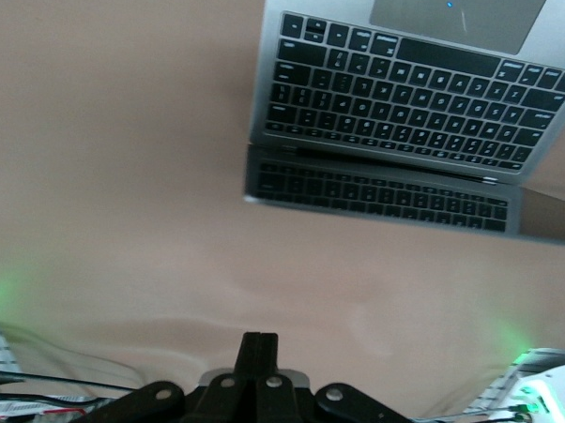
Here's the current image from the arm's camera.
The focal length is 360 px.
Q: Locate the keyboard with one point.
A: <411, 91>
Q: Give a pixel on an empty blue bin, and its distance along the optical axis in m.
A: No empty blue bin visible.
